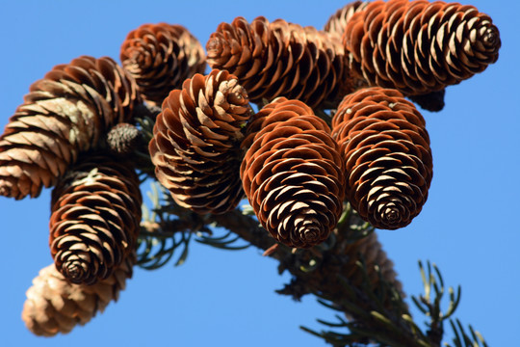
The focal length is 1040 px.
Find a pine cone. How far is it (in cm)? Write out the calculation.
Pixel: (292, 174)
Edges: (278, 99), (307, 246)
Apparent span = √((307 - 278)² + (246 - 99)²) = 150 px
True span ≈ 4.3 cm
Depth = focal length · true span / apparent span = 1040 · 4.3 / 150 = 29.8 cm
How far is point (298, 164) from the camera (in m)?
0.299
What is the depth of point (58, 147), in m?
0.361
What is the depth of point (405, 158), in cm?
30.3
